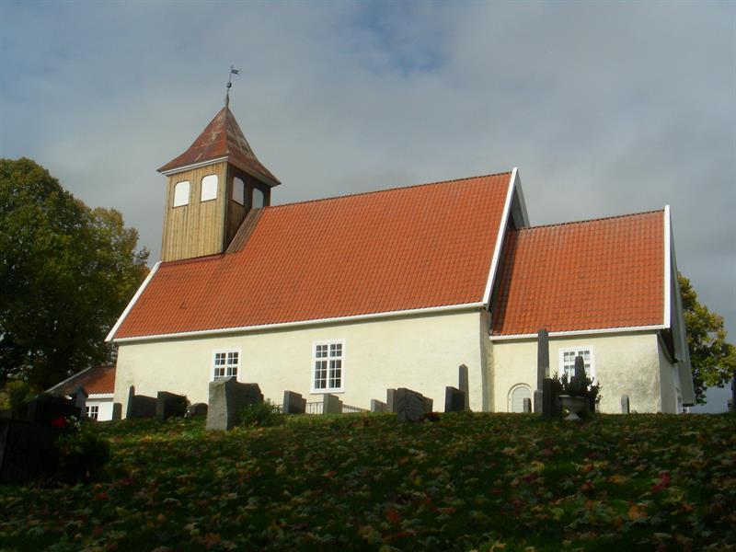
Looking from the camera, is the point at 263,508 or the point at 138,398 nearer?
the point at 263,508

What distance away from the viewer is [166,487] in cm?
1258

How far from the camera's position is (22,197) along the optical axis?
41.0 m

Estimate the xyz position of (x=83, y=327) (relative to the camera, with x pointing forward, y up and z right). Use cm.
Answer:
(4256, -251, -1399)

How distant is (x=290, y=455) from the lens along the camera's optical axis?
14281 mm

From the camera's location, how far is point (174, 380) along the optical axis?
29750mm

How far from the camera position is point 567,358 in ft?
81.9

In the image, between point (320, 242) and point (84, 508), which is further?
point (320, 242)

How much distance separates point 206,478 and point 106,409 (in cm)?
2685

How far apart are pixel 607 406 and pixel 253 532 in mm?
16410

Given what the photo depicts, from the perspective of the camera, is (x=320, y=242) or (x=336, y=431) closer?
(x=336, y=431)

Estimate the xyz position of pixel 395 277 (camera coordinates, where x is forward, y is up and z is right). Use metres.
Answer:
(27.67, -0.04, 0.87)

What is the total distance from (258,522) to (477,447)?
4506mm

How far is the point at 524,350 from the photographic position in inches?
1010

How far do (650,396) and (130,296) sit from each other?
27711 millimetres

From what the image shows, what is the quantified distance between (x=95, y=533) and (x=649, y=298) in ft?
61.1

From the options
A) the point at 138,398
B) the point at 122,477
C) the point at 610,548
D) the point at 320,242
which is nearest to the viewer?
the point at 610,548

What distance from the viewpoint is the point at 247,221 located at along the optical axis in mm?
34000

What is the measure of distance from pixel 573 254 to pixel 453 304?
4819mm

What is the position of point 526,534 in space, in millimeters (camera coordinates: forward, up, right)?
(8828, -2640, 1618)

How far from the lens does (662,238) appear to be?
26.5 meters

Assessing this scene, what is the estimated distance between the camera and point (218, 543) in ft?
30.7

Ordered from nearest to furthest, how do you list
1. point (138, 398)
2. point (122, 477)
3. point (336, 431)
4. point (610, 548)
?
point (610, 548), point (122, 477), point (336, 431), point (138, 398)
